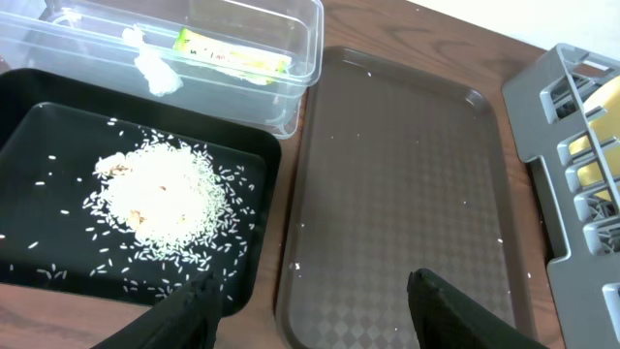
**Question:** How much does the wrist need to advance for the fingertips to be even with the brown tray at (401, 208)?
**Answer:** Roughly 26.4 cm

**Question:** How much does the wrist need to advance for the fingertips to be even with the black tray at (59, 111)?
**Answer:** Roughly 25.5 cm

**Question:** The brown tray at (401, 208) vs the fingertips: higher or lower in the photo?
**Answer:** Higher

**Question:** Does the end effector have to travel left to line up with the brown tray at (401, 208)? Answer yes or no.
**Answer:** No

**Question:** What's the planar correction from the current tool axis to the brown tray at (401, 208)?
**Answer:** 11.1 cm to the right, 13.8 cm down

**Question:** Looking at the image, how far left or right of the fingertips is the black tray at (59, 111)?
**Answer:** 26.8 cm to the left

